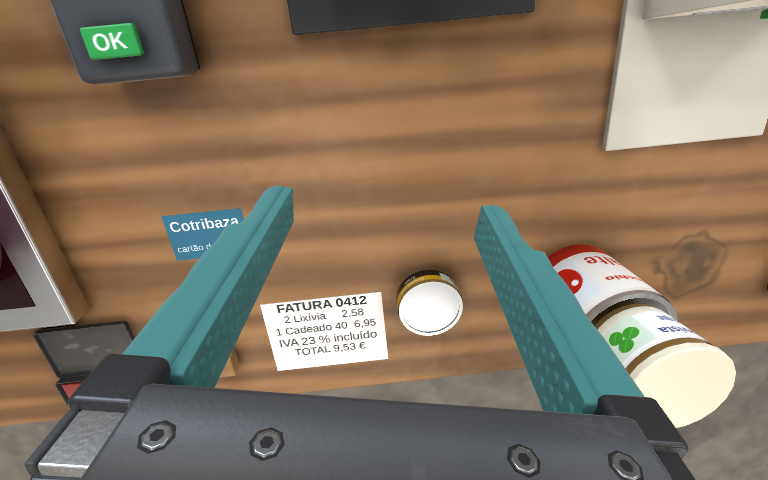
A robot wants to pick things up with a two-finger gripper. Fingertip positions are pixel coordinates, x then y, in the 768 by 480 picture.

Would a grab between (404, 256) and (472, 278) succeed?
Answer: No

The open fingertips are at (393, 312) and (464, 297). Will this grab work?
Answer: Yes

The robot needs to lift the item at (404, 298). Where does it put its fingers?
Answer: [[391, 307], [463, 287]]

